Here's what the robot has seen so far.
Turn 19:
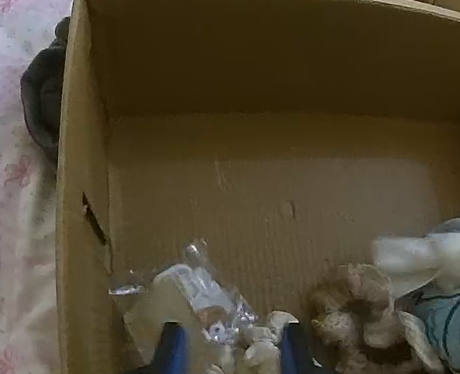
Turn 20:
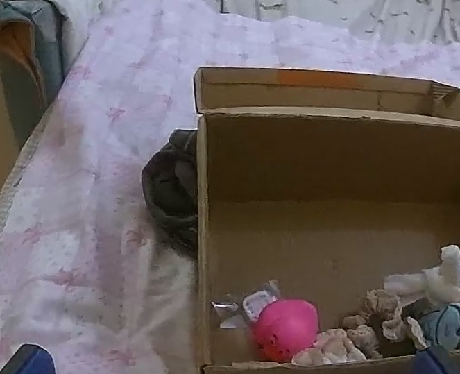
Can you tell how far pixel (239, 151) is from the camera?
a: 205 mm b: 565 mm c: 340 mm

c

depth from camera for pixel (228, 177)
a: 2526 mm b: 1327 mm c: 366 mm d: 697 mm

c

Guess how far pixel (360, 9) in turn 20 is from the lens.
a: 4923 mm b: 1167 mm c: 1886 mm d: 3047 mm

b

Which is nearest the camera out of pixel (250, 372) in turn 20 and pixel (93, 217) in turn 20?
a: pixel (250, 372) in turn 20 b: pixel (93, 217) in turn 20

a

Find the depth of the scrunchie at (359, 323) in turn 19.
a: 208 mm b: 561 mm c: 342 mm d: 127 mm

a

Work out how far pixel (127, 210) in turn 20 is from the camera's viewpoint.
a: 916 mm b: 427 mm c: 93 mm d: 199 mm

b

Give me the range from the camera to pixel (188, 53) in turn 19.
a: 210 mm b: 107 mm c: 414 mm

a

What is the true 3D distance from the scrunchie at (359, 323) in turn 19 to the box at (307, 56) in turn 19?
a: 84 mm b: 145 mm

b

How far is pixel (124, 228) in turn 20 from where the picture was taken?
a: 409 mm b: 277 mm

a

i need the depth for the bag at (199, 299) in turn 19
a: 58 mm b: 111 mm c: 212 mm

c

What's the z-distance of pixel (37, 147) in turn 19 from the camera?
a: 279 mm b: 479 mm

a

